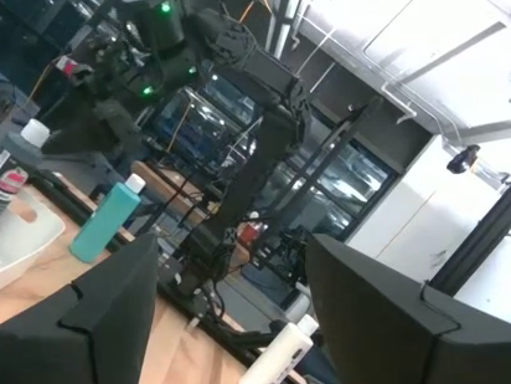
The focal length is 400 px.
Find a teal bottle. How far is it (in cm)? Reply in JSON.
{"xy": [122, 199], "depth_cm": 65.2}
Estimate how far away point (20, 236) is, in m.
0.50
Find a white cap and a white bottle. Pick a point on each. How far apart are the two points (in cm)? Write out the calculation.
White cap: pixel (34, 133), depth ≈ 46.8 cm
White bottle: pixel (290, 346), depth ≈ 63.0 cm
Gap in the image plane ≈ 45.9 cm
Depth gap = 63.0 - 46.8 = 16.2 cm
Distance = sqrt(gap in the image plane^2 + depth gap^2) = sqrt(45.9^2 + 16.2^2) = 48.7 cm
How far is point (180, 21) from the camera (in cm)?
45.1
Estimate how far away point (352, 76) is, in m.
4.62
